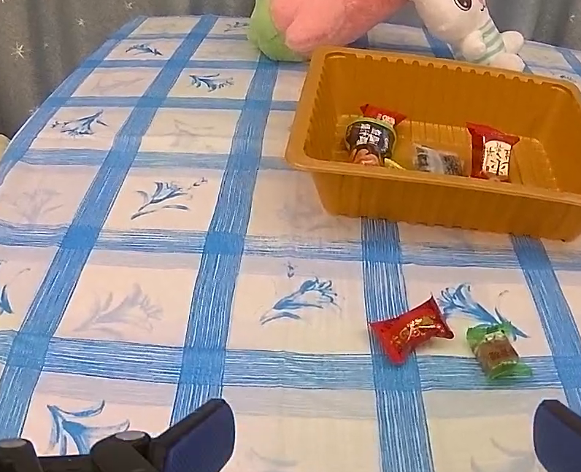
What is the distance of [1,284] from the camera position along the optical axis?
1.199ft

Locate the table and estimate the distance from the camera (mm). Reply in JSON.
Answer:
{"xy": [122, 281], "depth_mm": 372}

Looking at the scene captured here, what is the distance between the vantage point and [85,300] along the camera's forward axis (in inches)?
14.07

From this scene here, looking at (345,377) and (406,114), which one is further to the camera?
(406,114)

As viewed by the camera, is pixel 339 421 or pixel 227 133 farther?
pixel 227 133

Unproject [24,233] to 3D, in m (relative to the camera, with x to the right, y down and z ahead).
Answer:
(-0.220, -0.006, 0.410)

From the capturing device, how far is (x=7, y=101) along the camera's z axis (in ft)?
3.132

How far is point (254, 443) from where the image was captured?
27.9 centimetres

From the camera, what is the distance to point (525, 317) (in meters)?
0.351

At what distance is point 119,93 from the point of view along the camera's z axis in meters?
0.596

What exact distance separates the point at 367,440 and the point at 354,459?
1.5 centimetres

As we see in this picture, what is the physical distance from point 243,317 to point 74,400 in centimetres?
12.1

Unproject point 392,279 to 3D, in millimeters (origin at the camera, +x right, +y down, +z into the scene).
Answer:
(72, 30, 381)

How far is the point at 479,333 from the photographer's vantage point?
0.329 metres

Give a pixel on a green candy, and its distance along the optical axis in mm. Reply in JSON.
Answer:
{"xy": [496, 351], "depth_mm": 311}

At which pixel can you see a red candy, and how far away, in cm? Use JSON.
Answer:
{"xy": [411, 330], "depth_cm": 32.4}

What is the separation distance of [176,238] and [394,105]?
0.266m

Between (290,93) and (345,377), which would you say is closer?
(345,377)

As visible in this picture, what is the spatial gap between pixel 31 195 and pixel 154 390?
0.243 metres

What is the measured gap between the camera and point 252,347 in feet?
1.087
